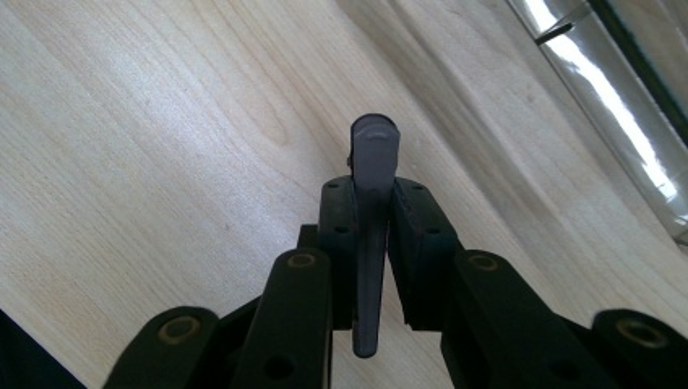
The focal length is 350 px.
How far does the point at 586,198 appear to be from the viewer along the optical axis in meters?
0.138

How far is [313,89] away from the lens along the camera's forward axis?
0.430ft

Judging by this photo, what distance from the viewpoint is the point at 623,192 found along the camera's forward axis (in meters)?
0.137

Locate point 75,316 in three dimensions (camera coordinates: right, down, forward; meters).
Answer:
(-0.110, 0.051, 0.144)

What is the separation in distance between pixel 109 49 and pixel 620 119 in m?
0.193

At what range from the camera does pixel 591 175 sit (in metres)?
0.136

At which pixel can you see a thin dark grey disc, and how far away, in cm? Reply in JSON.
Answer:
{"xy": [374, 149], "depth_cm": 8.9}

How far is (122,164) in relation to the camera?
135mm

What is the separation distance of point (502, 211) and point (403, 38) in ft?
0.250

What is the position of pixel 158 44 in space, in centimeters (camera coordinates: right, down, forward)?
(-6.8, -5.5, 12.9)

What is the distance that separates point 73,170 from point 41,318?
0.064 metres

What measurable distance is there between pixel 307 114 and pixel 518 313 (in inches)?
3.92

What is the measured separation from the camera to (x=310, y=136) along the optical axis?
13.4 cm

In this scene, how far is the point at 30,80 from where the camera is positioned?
13.1 cm

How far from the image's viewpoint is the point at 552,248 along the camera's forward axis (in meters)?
0.141
